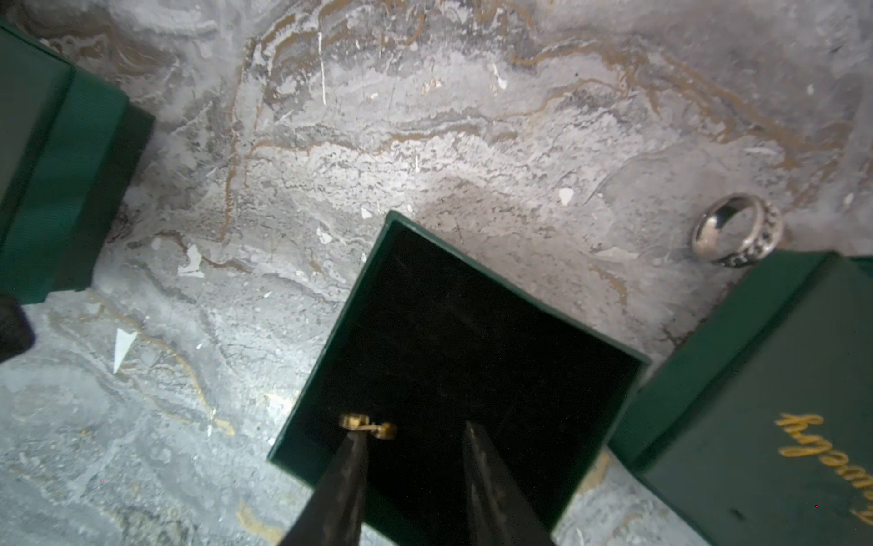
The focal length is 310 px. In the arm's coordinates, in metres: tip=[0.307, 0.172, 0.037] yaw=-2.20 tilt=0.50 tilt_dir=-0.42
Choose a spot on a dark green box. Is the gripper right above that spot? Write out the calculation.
Dark green box: at (447, 349)
Where the gripper would land: (427, 412)
Gap right in the picture ≈ 0.007 m
Gap up in the picture ≈ 0.023 m
Picture right, in the arm's axes = (cos(yaw), sin(yaw)) = (cos(-2.20), sin(-2.20)) = (-0.589, -0.808)
Picture up, in the arm's axes = (-sin(yaw), cos(yaw)) = (0.808, -0.589)
Move = gap right × picture right + gap up × picture up = 0.007 × (-0.589, -0.808) + 0.023 × (0.808, -0.589) = (0.014, -0.019) m
Goal = tip + move = (0.307, 0.172) + (0.014, -0.019) = (0.321, 0.153) m
Length of the move = √(0.014² + (-0.019)²) = 0.024 m
Lined up (within 0.02 m)? 0.024 ≥ 0.02, so no
